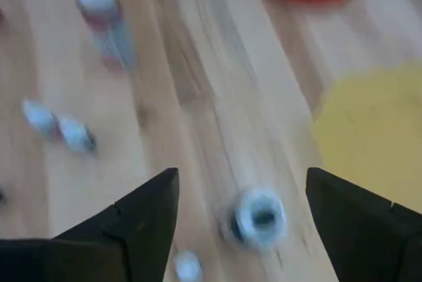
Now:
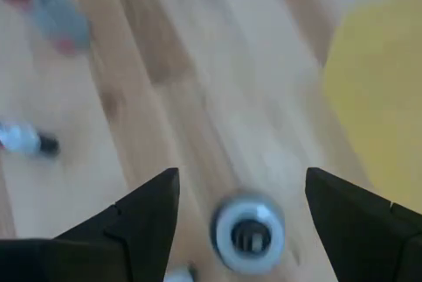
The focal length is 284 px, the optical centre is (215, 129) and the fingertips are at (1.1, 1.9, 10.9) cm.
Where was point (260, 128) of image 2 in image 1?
[259, 148]
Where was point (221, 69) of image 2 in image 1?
[234, 100]
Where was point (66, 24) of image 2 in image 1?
[122, 50]
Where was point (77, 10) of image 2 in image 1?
[130, 41]
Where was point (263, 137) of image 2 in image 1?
[261, 155]
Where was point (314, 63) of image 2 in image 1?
[306, 108]
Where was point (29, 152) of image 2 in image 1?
[76, 144]
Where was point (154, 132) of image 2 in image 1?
[176, 142]
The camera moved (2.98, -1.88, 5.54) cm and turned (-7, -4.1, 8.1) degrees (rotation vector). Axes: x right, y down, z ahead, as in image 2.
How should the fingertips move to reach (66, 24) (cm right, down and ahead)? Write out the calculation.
Match in image 1: (122, 50)
Lens distortion: small
With the camera's turn undone = (122, 50) rotated by (7, 4.1, -8.1) degrees = (128, 26)
Parallax in x = 128 - 66 = 62 px
Pixels from centre = 128 - 215 = -87 px
Depth = (focal length * move right - pixels from centre * move ahead) / parallax = (284 * 2.98 - (-87) * 5.54) / 62 = (846.32 - (-481.98)) / 62 = 1328.3 / 62 = 21.4 cm
Right of the camera = (x - centre x) * depth / focal length = (66 - 215) * 21.4 / 284 = -11.2 cm
Down from the camera = (y - centre y) * depth / focal length = (24 - 129) * 21.4 / 284 = -7.9 cm
From the fingertips = (right, down, depth) - fingertips = (-11.2, -7.9, 21.4) - (1.1, 1.9, 10.9) = (-12.3, -9.8, 10.5) cm
Is that point where the fingertips would close? no
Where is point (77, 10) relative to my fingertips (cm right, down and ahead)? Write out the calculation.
Match in image 1: (130, 41)
Lens distortion: small
With the camera's turn undone = (130, 41) rotated by (7, 4.1, -8.1) degrees = (134, 16)
Parallax in x = 134 - 77 = 57 px
Pixels from centre = 134 - 215 = -81 px
Depth = (focal length * move right - pixels from centre * move ahead) / parallax = (284 * 2.98 - (-81) * 5.54) / 57 = (846.32 - (-448.74)) / 57 = 1295.06 / 57 = 22.7 cm
Right of the camera = (x - centre x) * depth / focal length = (77 - 215) * 22.7 / 284 = -11.0 cm
Down from the camera = (y - centre y) * depth / focal length = (10 - 129) * 22.7 / 284 = -9.5 cm
From the fingertips = (right, down, depth) - fingertips = (-11.0, -9.5, 22.7) - (1.1, 1.9, 10.9) = (-12.1, -11.4, 11.8) cm
Is that point where the fingertips would close? no
